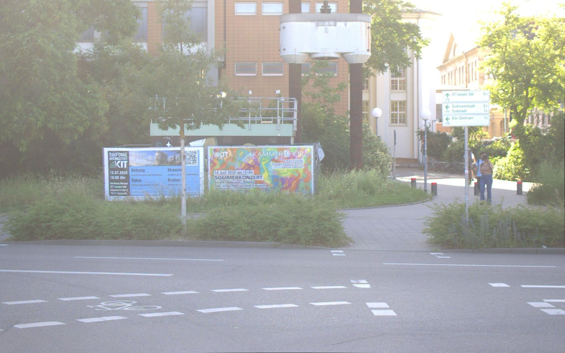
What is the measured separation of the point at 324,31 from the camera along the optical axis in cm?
3908

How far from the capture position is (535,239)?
69.6 ft

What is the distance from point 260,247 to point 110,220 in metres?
3.69

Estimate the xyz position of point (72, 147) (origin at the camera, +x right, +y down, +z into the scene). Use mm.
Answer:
(-8341, -1015, 40347)

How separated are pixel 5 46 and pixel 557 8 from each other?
3415 centimetres

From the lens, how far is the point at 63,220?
23388mm

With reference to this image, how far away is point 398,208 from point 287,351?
75.0ft

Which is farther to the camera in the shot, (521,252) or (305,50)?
(305,50)

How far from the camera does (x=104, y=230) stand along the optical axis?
23.1 metres

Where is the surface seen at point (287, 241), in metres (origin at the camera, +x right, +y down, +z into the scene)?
(0.15, 1.48, 21.96)

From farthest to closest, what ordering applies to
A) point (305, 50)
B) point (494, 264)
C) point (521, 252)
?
point (305, 50)
point (521, 252)
point (494, 264)

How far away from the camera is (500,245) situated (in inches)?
825

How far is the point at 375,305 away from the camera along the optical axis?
12.2 metres

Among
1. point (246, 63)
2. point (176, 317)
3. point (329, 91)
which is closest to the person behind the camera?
point (176, 317)

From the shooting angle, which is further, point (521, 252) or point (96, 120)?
point (96, 120)

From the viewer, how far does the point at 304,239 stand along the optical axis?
71.7 ft

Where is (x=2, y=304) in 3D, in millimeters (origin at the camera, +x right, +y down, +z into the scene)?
(-3363, 1584, 12205)

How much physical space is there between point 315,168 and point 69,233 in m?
11.4

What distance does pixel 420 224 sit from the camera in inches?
1023

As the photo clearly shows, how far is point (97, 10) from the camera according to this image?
40067mm

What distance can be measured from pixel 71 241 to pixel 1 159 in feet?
79.7

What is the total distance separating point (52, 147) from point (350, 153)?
12495mm
